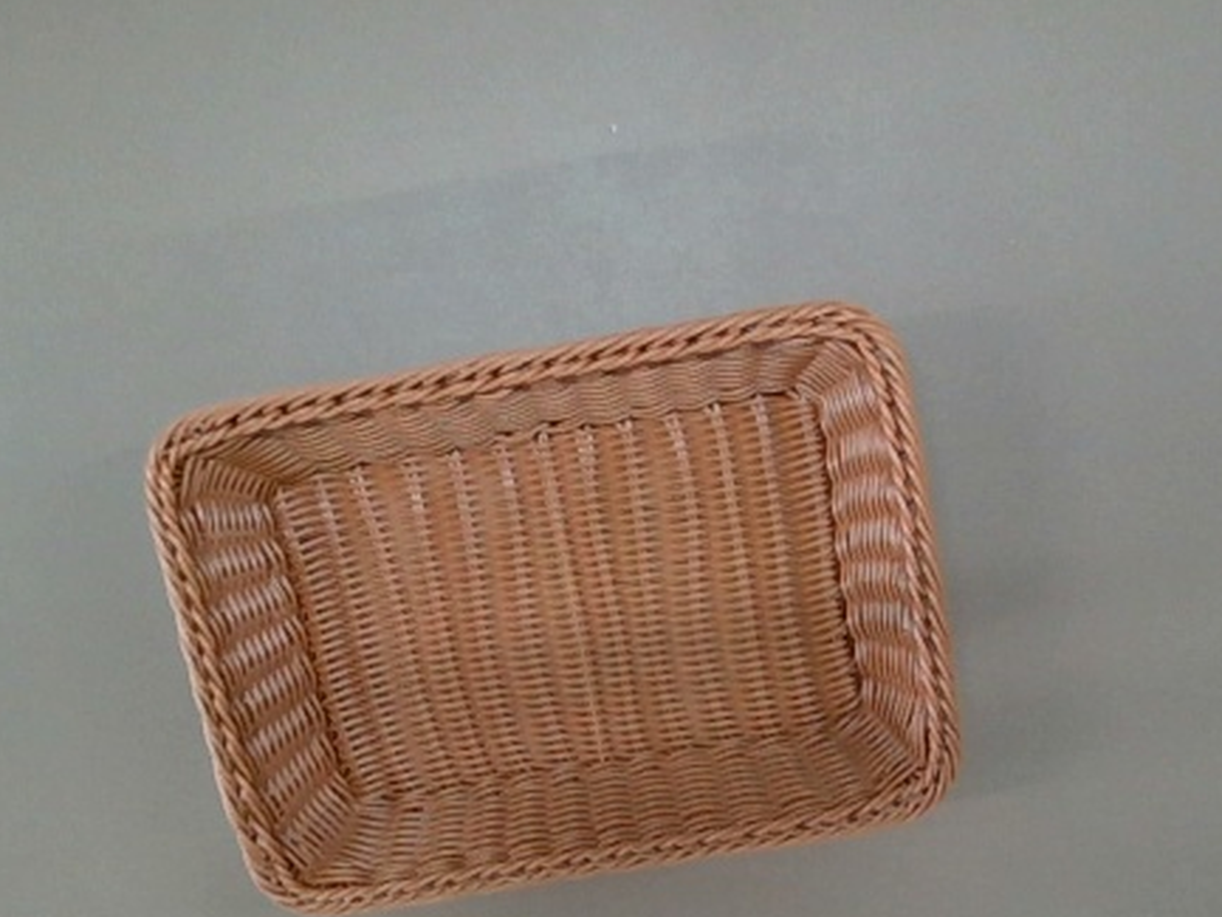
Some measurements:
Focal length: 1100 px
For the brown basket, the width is 24.1 centimetres.
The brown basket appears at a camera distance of 55.4 centimetres.
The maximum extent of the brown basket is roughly 33.9 centimetres.
